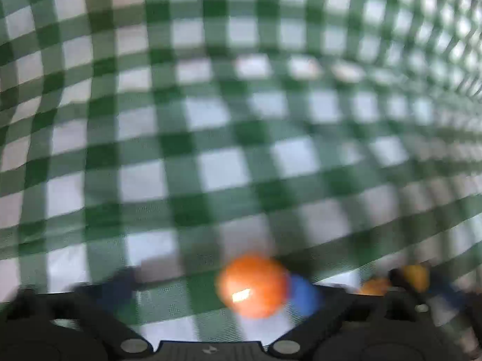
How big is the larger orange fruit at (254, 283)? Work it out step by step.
True span ≈ 3.5 cm
Edges: (237, 312), (270, 259)
Apparent span = √((270 − 237)² + (312 − 259)²) = 62 px
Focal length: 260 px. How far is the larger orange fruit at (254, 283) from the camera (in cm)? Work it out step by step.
Depth = focal length × true span ÷ apparent span = 260 × 3.5 ÷ 62 = 14.7 cm
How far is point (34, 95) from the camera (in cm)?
21.1
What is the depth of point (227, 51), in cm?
24.3
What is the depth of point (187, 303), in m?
0.149
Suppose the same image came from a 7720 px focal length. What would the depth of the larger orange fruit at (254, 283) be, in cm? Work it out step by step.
Depth = focal length × true span ÷ apparent span = 7720 × 3.5 ÷ 62 = 435.8 cm
